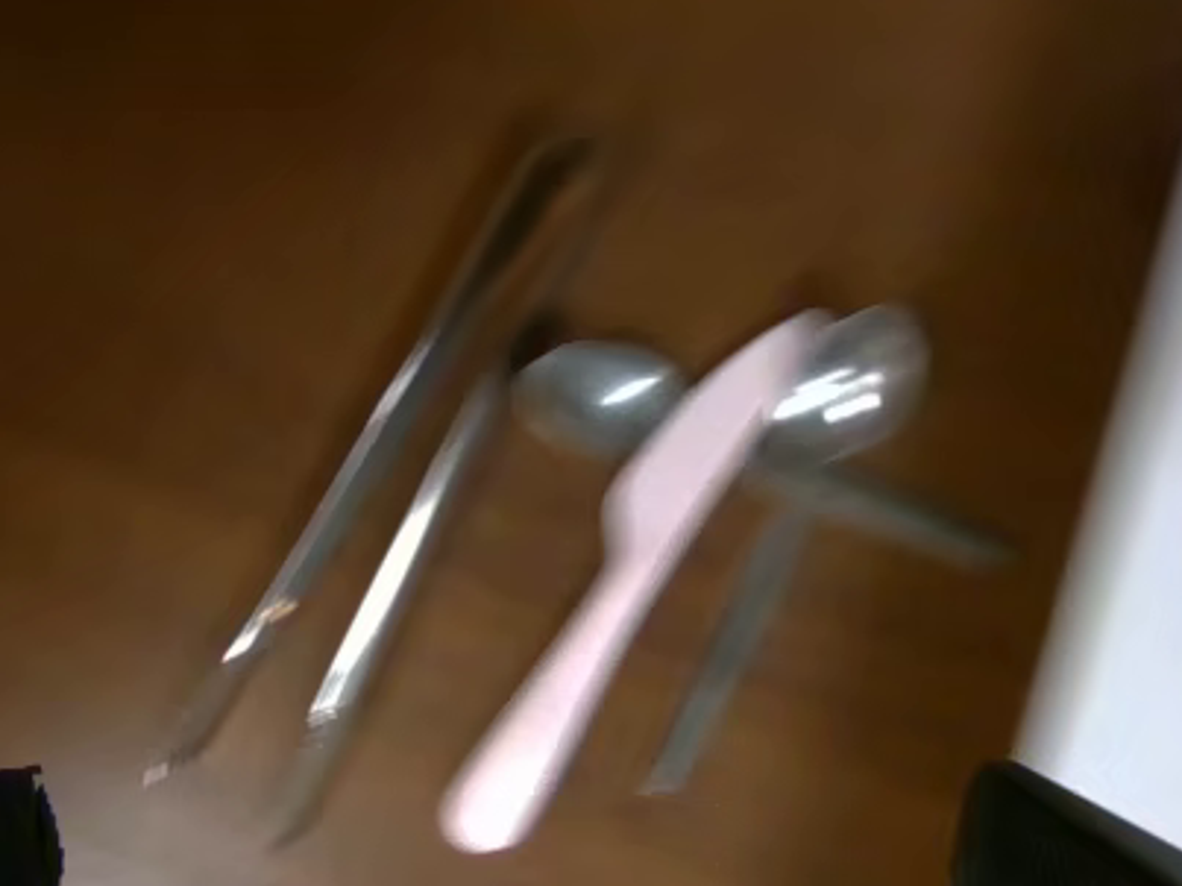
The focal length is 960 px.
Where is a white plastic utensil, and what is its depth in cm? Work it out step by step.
Location: (676, 476)
Opposite edges: (460, 845), (762, 335)
Span in pixels = √((762 − 460)² + (845 − 335)²) = 593 px
Physical span ≈ 16.9 cm
Depth = focal length × physical span ÷ span in pixels = 960 × 16.9 ÷ 593 = 27.4 cm
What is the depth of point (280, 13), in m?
0.304
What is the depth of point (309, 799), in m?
0.289
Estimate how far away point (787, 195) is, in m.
0.262
